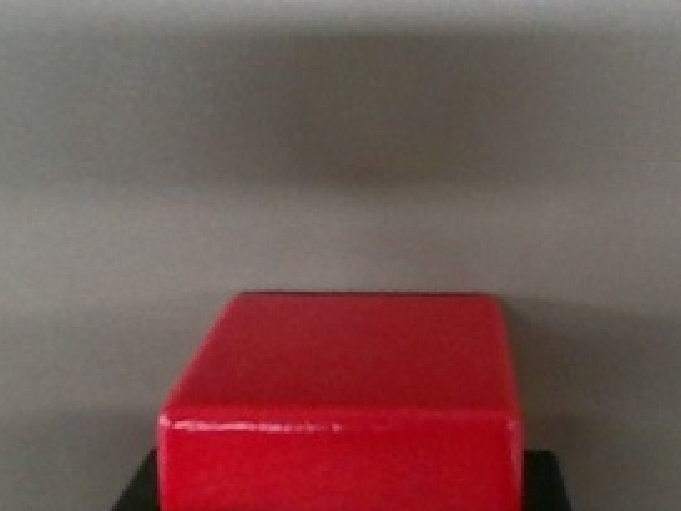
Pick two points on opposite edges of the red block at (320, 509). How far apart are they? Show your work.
Actual size ≈ 4.9 cm
Endpoints: (163, 509), (520, 509)
Apparent size = 520 - 163 = 357 px
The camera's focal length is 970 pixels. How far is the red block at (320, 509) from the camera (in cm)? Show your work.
Distance = focal length · actual size / apparent size = 970 · 4.9 / 357 = 13.3 cm
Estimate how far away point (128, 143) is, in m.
0.169
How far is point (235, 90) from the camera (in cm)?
16.7
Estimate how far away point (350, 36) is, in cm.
16.4
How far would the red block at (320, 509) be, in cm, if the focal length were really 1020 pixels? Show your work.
Distance = focal length · actual size / apparent size = 1020 · 4.9 / 357 = 14.0 cm
